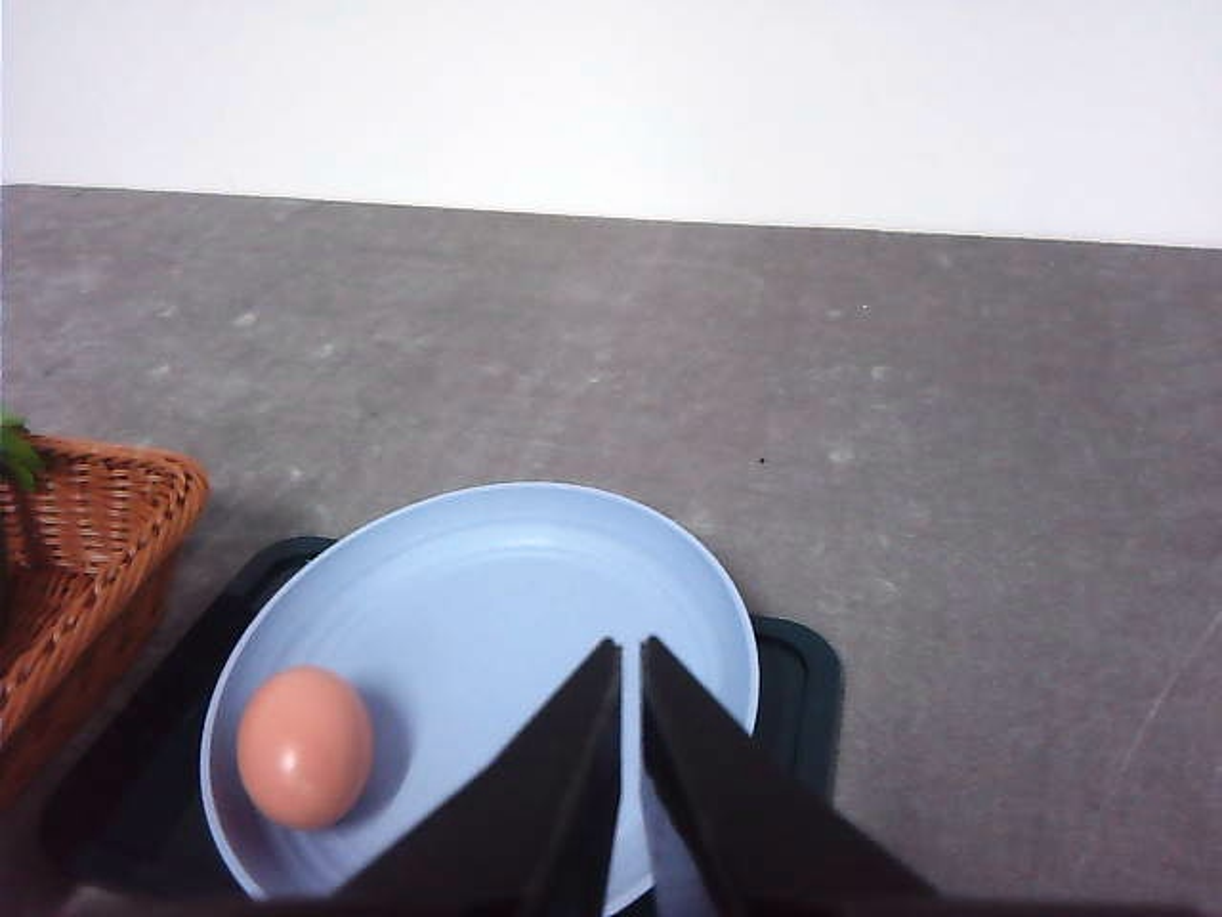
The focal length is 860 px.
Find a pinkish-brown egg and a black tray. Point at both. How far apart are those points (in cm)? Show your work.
Pinkish-brown egg: pixel (302, 730), depth ≈ 28.5 cm
Black tray: pixel (125, 826), depth ≈ 30.6 cm
Gap in the image plane ≈ 8.1 cm
Depth gap = 30.6 - 28.5 = 2.1 cm
Total distance = √(gap in the image plane² + depth gap²) = √(8.1² + 2.1²) = 8.4 cm
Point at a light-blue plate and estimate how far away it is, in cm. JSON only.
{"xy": [461, 606], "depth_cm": 36.7}
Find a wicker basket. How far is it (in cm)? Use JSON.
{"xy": [96, 539], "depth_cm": 39.9}
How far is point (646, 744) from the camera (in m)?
0.099
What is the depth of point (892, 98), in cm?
60.1
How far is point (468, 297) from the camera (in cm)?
61.0
